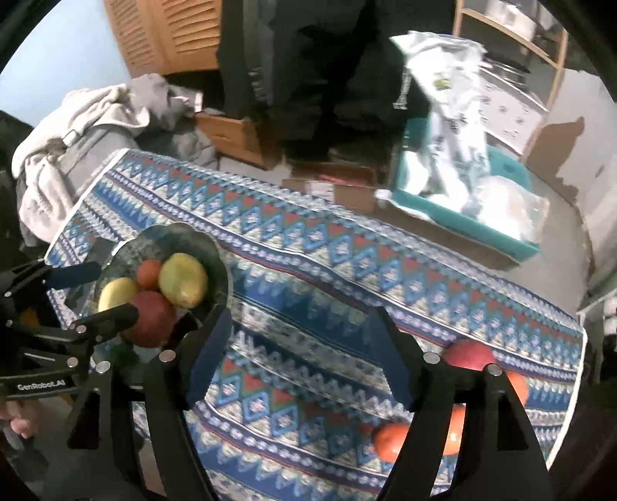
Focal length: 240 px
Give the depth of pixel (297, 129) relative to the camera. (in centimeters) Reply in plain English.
Pixel (297, 129) sits about 47.0 cm away.
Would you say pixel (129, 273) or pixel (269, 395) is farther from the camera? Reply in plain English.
That would be pixel (129, 273).
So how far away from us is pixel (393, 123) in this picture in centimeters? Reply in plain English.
42.3 cm, roughly.
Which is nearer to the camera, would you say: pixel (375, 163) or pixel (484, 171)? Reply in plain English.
The nearer one is pixel (484, 171).
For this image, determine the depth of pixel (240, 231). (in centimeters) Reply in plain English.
Maybe 33.2 cm.
